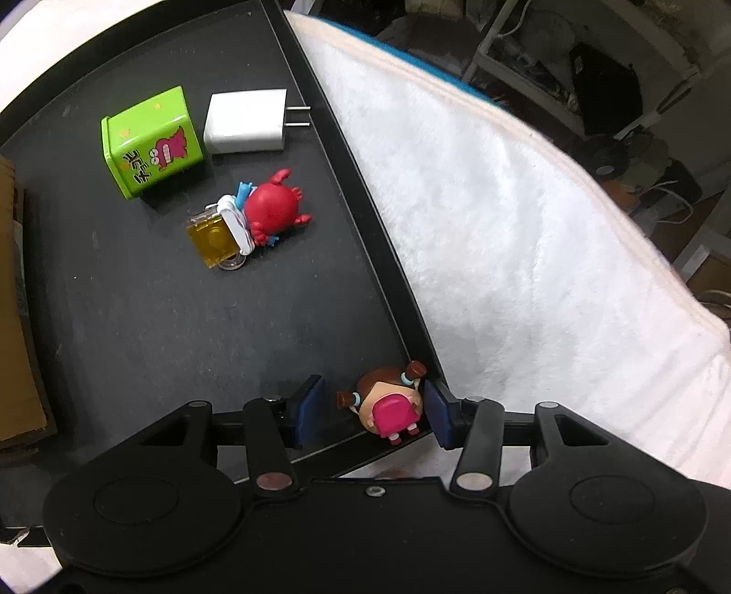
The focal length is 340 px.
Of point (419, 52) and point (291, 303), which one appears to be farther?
point (419, 52)

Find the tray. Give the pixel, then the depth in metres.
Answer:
(136, 320), 0.148 metres

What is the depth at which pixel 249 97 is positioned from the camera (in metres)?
0.15

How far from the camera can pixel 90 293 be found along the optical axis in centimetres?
14.4

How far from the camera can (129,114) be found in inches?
4.50

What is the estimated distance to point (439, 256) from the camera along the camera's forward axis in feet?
0.56

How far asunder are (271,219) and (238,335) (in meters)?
0.06

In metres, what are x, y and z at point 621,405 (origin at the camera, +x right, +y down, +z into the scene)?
(0.167, 0.072, 0.179)

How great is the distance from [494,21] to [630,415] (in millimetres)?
515

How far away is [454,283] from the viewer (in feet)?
0.56

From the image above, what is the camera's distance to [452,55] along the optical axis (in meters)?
0.60

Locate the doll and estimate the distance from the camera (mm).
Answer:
(389, 404), 118 mm

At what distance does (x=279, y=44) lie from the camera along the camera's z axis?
176 mm

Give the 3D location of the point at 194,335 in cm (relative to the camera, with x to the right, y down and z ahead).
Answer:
(-9.1, 1.8, 15.3)

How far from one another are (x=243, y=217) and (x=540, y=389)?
17.9 centimetres

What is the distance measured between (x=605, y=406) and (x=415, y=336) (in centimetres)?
14.3

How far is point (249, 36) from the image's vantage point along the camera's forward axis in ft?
0.57

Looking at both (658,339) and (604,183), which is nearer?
(658,339)

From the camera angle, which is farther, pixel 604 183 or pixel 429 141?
pixel 604 183
